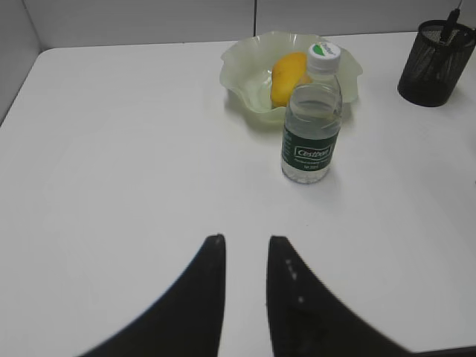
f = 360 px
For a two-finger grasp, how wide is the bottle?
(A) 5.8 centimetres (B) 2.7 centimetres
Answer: A
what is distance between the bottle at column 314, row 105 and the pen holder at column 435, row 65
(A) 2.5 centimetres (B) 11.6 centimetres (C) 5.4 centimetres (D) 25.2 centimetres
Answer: D
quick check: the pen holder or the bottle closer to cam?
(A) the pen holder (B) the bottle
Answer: B
